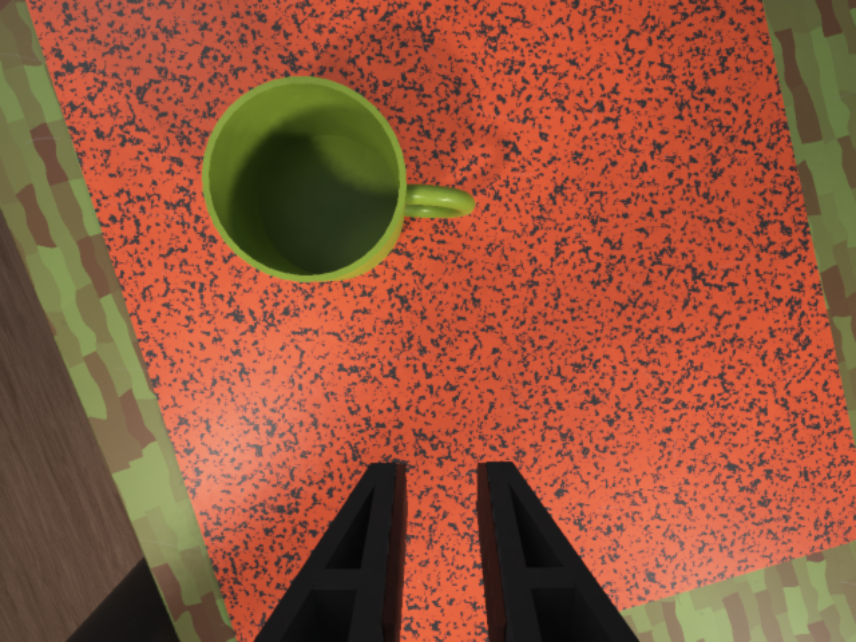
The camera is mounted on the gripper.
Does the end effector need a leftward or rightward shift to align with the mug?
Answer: left
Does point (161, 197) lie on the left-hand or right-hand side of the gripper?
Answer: left
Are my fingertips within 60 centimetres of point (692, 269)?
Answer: Yes.
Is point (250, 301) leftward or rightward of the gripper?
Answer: left
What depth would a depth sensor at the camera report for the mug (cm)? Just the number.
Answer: 32.5
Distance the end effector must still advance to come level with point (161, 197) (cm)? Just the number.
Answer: 25.8
